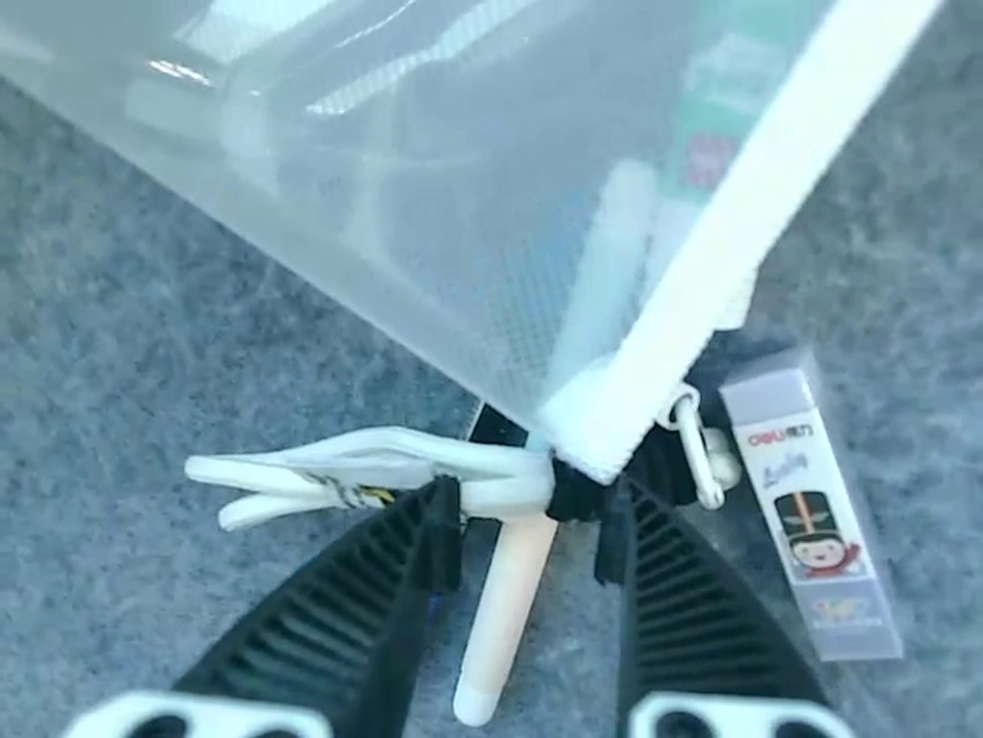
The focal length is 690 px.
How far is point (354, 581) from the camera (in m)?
0.099
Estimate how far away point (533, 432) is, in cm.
14.7
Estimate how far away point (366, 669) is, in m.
0.085
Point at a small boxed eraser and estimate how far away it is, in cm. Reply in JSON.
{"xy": [817, 515], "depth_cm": 13.0}
